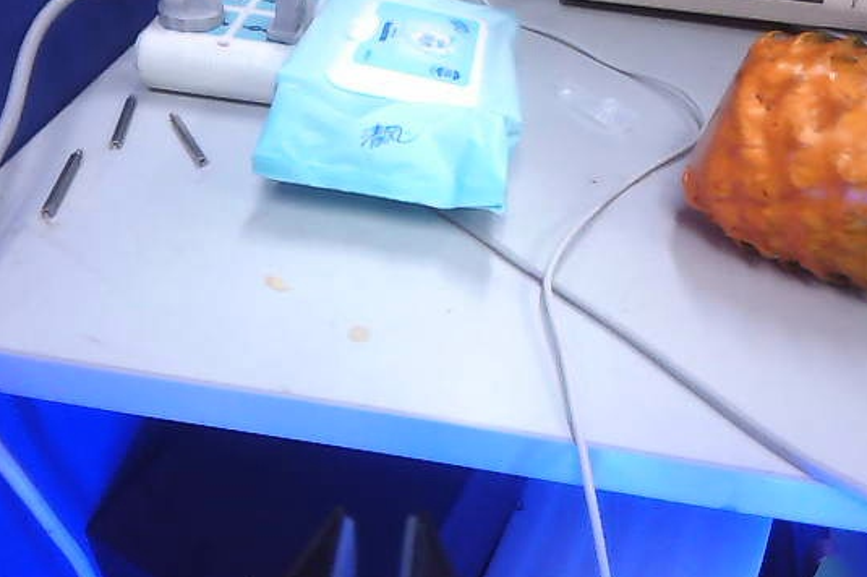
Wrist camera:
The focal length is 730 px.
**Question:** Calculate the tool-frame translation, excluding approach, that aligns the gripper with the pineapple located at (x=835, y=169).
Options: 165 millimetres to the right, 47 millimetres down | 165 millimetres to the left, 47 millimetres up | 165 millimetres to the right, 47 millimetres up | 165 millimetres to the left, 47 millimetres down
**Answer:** 165 millimetres to the right, 47 millimetres down

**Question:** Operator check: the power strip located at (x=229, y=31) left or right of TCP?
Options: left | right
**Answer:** left

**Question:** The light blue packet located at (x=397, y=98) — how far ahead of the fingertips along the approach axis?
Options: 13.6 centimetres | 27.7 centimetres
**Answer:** 27.7 centimetres

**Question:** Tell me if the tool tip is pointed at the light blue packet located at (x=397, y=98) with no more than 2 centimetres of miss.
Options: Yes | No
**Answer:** No

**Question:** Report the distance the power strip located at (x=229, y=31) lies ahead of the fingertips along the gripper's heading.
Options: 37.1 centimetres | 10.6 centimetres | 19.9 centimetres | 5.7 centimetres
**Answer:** 37.1 centimetres

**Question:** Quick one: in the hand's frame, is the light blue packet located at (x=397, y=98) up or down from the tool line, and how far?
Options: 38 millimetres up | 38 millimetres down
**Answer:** 38 millimetres down

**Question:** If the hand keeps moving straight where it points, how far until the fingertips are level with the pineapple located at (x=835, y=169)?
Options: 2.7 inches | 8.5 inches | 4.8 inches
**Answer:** 8.5 inches

